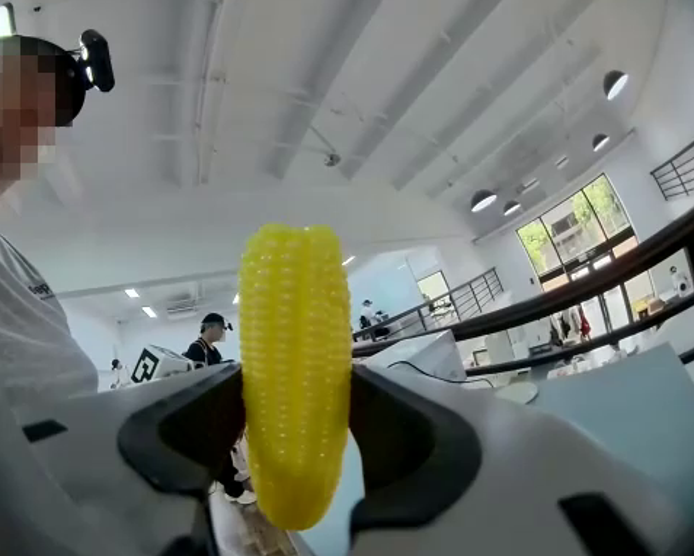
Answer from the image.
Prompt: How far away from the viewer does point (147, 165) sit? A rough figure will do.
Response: It's about 170 cm away.

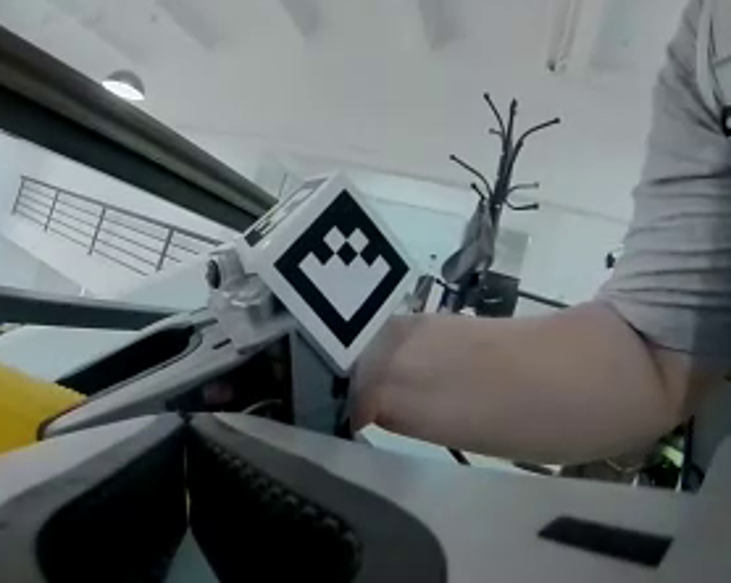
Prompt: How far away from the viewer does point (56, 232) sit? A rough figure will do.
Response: It's about 479 cm away.

